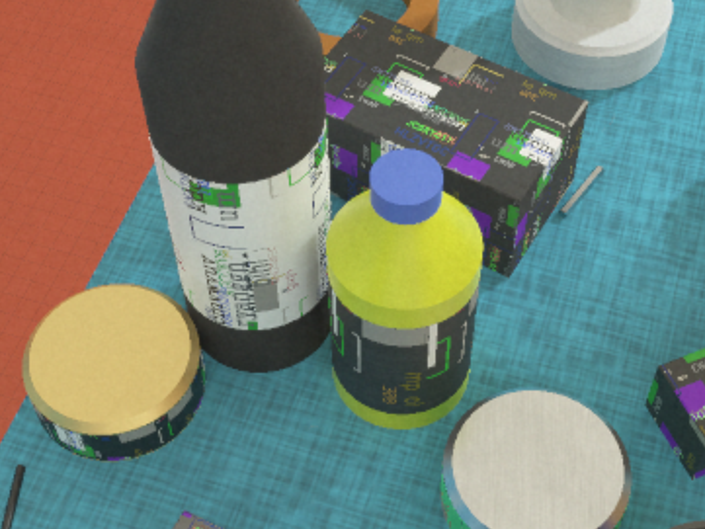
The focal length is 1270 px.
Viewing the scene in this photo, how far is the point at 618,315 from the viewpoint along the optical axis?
659mm

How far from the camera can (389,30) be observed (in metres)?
0.69

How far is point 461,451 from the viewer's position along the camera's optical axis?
22.65 inches

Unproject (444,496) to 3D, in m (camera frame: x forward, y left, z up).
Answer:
(0.579, -0.042, -0.106)

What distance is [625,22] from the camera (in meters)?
0.73

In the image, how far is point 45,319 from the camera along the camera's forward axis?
2.037ft

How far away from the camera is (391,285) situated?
0.53 meters

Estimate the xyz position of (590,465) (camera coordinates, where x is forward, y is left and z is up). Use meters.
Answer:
(0.570, -0.107, -0.090)

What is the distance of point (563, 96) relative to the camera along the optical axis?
66.0cm

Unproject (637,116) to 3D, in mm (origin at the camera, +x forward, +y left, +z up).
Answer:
(739, -166, 87)

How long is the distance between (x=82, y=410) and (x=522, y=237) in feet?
0.78

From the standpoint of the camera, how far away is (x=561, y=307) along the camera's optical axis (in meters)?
0.66

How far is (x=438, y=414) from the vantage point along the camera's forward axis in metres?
0.62
